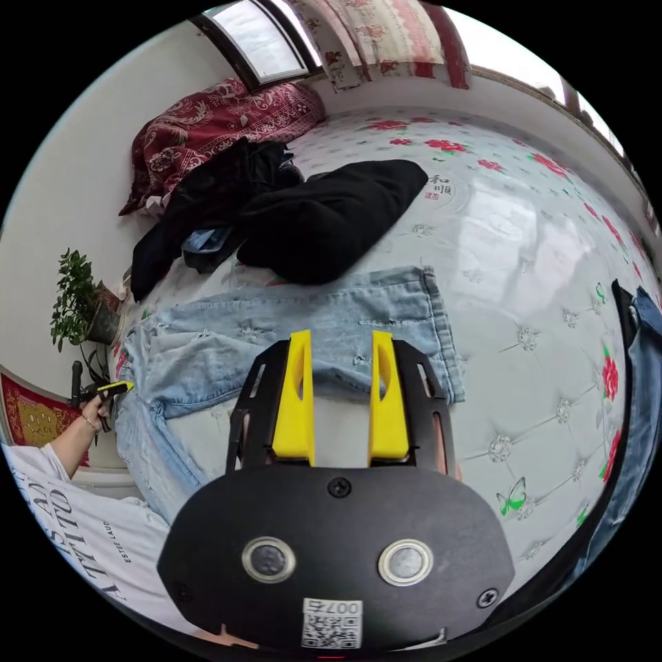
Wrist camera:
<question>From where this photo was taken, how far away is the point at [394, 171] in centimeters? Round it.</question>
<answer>35 centimetres</answer>
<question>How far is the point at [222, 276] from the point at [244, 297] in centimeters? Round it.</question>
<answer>15 centimetres</answer>
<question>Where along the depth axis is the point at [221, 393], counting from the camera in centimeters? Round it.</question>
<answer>33 centimetres</answer>
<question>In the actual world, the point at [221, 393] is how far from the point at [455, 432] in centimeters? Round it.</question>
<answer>39 centimetres</answer>
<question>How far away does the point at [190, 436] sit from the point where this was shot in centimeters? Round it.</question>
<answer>32 centimetres</answer>
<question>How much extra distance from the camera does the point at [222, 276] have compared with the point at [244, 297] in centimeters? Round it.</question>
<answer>6 centimetres</answer>
